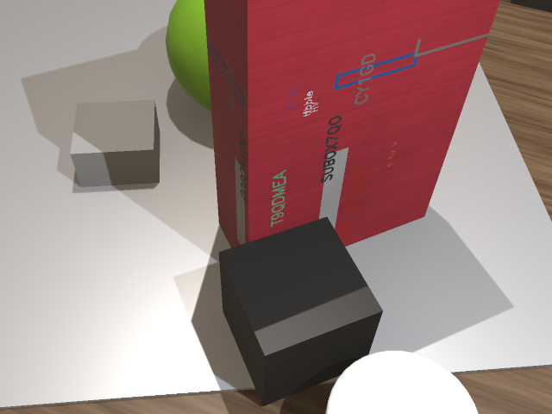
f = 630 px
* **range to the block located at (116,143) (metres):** 0.282
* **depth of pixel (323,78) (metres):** 0.192
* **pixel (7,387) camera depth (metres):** 0.234
